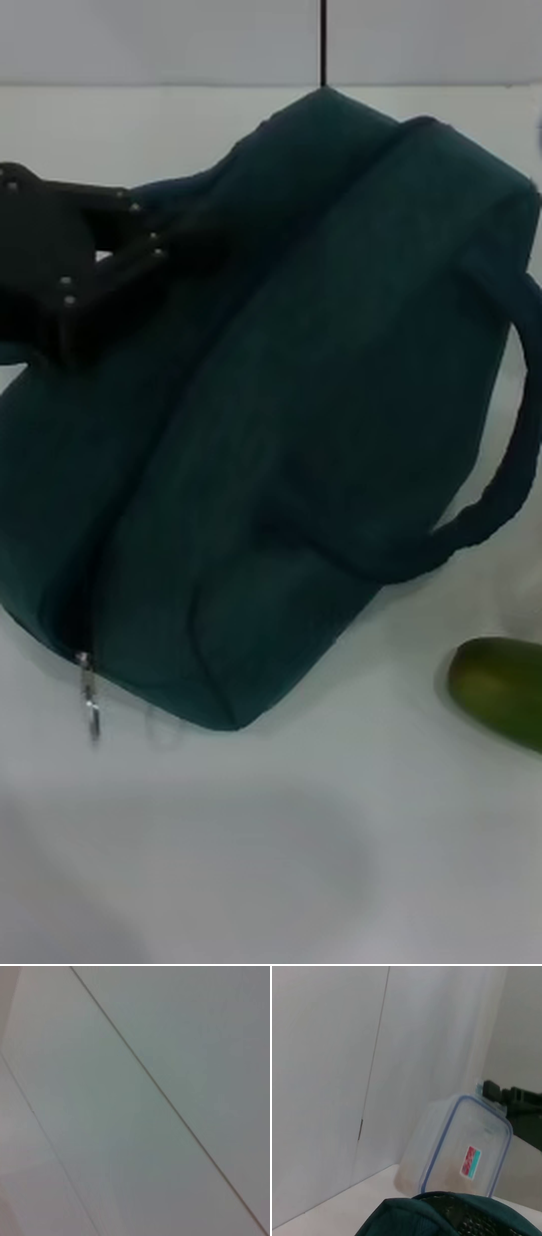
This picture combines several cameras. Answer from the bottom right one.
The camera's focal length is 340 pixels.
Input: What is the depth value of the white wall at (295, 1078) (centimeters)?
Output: 45.5 cm
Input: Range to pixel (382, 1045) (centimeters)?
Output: 65.7 cm
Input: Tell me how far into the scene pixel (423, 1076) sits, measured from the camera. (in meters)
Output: 0.907 m
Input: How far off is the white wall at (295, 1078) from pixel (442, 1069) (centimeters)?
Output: 64.5 cm
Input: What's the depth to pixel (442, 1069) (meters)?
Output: 1.044 m
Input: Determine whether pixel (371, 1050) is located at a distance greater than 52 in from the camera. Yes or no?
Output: no
